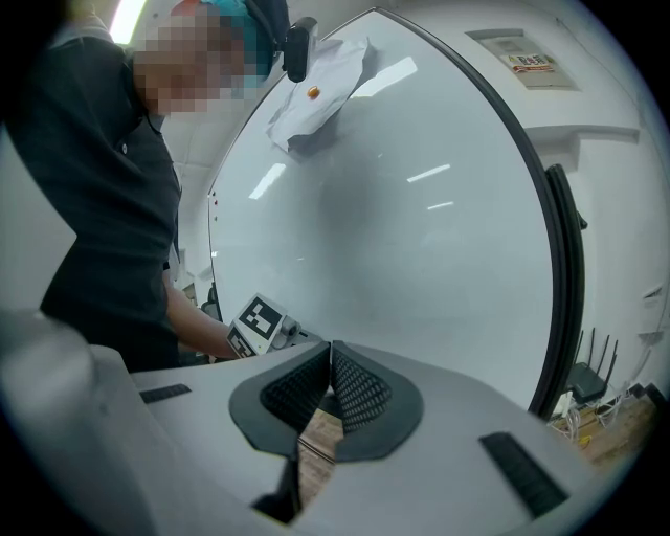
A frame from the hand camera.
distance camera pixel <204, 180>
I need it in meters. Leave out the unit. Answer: 2.230
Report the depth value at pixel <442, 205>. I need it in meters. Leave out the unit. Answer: 0.149
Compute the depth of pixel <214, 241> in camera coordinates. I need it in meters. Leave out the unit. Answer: 0.747
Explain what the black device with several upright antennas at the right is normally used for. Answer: It looks like a router, which is used to provide a wireless network connection.
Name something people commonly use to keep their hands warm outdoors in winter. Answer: Gloves or mittens
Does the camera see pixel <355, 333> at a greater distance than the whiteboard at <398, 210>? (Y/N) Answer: Y
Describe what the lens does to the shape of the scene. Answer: Strong fisheye distortion
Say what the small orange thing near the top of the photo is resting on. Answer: A crumpled white sheet
